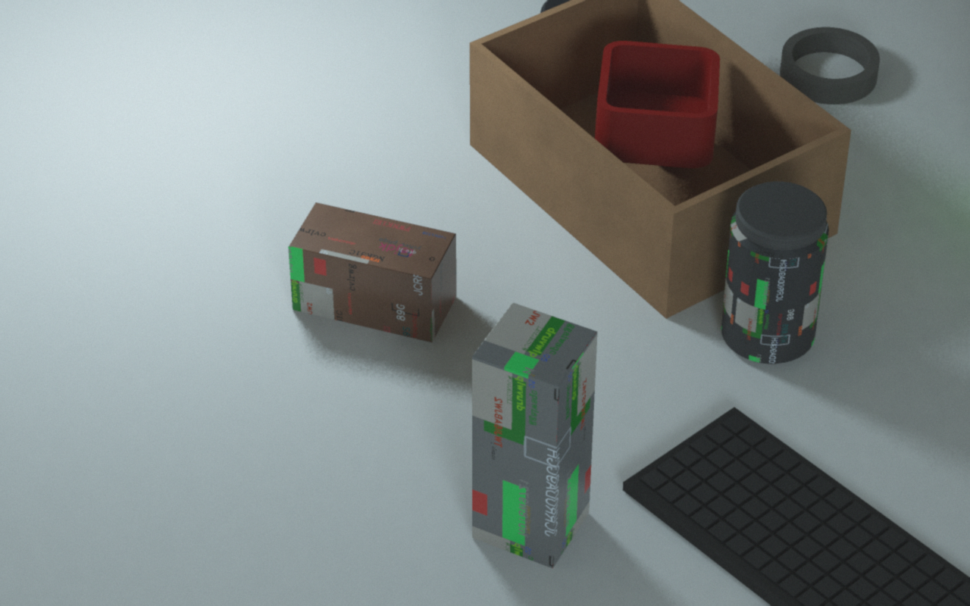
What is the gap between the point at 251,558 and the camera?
189.2 cm

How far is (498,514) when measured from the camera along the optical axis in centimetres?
187.5

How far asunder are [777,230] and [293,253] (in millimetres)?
416

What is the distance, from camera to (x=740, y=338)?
2046 millimetres

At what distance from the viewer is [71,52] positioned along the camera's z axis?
239.1 cm

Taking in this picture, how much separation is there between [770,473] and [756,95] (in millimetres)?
416

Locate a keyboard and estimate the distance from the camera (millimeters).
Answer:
[788, 524], 1898 millimeters

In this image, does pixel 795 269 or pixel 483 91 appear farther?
pixel 483 91

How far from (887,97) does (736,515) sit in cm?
60.3

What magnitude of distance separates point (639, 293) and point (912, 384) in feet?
0.833

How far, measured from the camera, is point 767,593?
1851 millimetres

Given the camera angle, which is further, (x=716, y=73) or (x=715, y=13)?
(x=715, y=13)

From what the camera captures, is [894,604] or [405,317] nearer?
[894,604]

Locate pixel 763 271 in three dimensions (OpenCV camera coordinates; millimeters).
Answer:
(231, -26, 1984)

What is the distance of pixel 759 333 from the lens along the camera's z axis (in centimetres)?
203.0

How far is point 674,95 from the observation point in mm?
2228

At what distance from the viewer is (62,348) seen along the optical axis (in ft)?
6.795

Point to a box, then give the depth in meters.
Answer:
[373, 271], 2.044 meters

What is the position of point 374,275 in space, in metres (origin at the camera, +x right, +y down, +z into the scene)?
(-0.094, -0.024, 2.046)
